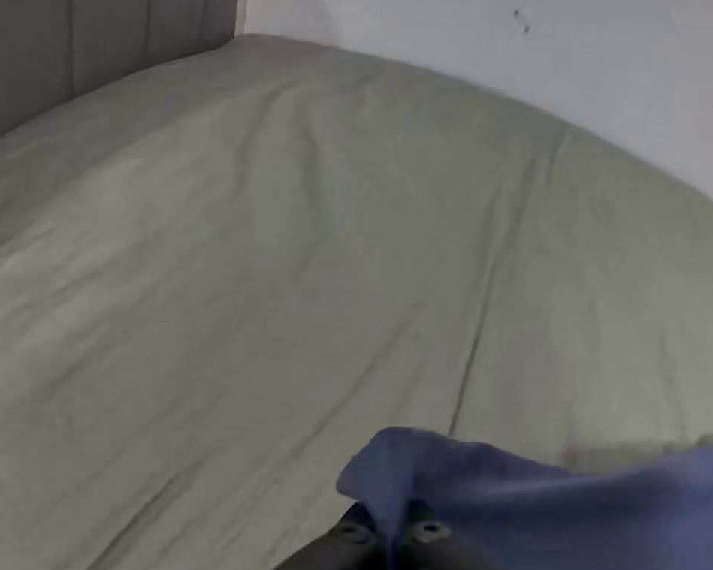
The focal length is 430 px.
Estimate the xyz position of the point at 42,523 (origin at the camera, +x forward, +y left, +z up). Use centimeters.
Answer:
(13.8, 14.4, -10.1)

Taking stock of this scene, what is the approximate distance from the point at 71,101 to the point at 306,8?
0.567 meters

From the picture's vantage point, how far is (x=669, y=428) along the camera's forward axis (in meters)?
0.239

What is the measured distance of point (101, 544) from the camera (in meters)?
0.139

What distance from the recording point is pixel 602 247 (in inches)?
15.86

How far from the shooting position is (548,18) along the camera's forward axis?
0.698m

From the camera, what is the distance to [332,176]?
389mm

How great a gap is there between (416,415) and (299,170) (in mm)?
257

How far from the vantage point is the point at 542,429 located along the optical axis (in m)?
0.224

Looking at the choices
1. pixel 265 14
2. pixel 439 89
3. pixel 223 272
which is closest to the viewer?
pixel 223 272

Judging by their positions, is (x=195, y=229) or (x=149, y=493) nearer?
(x=149, y=493)

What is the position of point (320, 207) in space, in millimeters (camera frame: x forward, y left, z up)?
(345, 30, 63)

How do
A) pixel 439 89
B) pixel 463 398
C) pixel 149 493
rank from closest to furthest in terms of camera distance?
pixel 149 493 → pixel 463 398 → pixel 439 89

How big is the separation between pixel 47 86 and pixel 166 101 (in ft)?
0.556

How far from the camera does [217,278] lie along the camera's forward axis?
26.6 centimetres

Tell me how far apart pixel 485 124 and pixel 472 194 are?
0.269 metres

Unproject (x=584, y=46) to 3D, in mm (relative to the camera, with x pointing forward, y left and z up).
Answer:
(705, -448, 500)

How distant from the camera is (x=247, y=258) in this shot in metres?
0.285

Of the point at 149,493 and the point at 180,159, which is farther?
the point at 180,159

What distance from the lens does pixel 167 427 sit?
0.614 feet

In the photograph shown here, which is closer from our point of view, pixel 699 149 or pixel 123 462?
pixel 123 462

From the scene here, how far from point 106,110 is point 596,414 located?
0.592 m

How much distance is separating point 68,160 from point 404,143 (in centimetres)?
36.0
